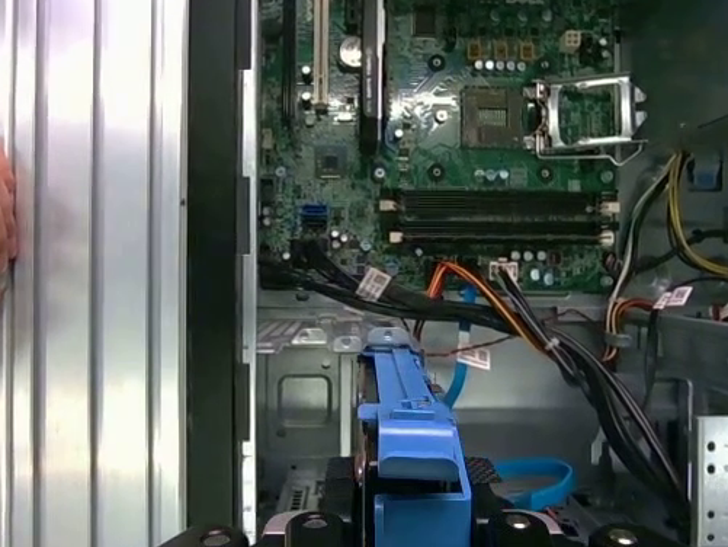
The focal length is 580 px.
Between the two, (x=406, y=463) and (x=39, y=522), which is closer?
(x=406, y=463)

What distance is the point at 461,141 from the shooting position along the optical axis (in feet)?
1.282

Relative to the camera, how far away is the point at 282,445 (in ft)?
1.318

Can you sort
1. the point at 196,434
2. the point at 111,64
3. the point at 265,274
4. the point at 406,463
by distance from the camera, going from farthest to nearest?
the point at 111,64
the point at 265,274
the point at 196,434
the point at 406,463

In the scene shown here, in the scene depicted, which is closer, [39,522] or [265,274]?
[265,274]

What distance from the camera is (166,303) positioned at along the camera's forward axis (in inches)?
15.92

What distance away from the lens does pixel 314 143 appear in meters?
0.388

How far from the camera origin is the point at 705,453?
0.250 metres

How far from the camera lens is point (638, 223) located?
1.287ft

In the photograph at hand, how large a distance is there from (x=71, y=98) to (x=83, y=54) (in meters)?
0.032

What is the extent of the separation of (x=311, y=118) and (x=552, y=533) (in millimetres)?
318

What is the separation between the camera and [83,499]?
0.404m

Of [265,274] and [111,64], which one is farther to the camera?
[111,64]

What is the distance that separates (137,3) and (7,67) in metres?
0.101

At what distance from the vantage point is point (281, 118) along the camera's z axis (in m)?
0.385

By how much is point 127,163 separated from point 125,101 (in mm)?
44

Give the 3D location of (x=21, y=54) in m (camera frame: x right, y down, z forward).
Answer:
(-0.240, -0.154, 0.400)

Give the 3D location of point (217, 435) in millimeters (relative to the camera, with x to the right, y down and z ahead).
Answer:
(-58, 65, 231)

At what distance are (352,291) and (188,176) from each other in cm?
12.6

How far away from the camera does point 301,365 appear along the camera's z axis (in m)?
0.402

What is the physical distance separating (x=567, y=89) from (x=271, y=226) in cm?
22.3

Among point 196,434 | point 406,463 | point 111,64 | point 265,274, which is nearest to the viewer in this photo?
point 406,463

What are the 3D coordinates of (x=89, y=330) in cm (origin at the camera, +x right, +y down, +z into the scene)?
(-19.1, 4.0, 40.3)
